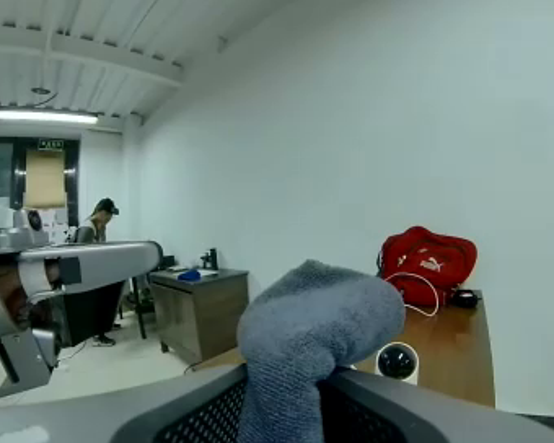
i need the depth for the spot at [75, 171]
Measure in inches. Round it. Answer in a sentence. The spot at [75, 171] has a depth from the camera of 125 inches.
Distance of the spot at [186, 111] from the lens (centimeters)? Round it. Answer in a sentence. In this image, the depth of the spot at [186, 111] is roughly 248 centimeters.
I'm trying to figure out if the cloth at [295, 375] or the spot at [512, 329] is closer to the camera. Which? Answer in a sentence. In the comparison between the cloth at [295, 375] and the spot at [512, 329], the closer to the camera is the cloth at [295, 375].
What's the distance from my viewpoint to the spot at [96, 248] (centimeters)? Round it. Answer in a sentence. Along the camera's viewing axis, the spot at [96, 248] is 15 centimeters out.
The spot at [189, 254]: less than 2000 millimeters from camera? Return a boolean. False
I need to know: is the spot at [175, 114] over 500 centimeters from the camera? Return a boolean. False
